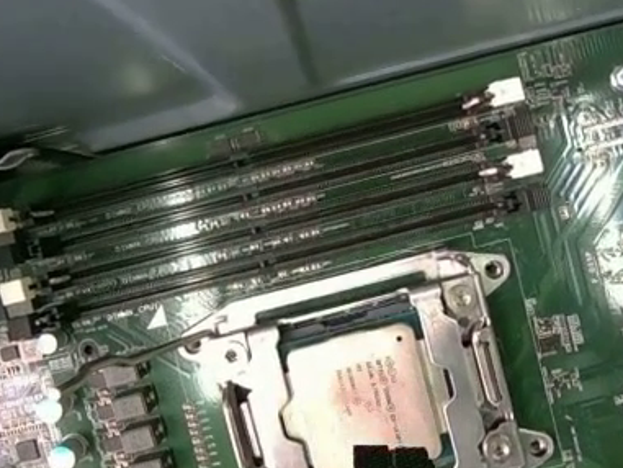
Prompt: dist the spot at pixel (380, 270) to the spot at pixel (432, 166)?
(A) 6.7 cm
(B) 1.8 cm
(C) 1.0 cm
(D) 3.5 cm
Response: (D)

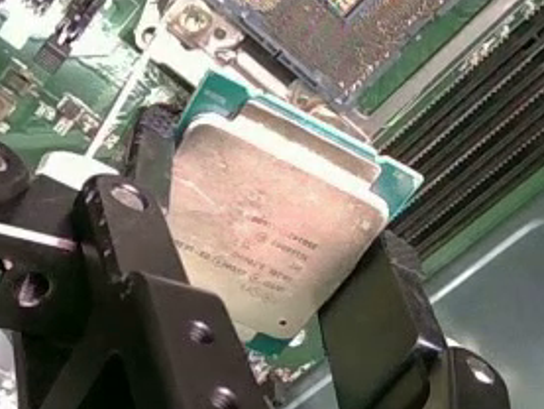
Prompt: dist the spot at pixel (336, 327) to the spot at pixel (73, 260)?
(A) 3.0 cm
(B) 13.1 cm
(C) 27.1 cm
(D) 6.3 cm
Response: (D)

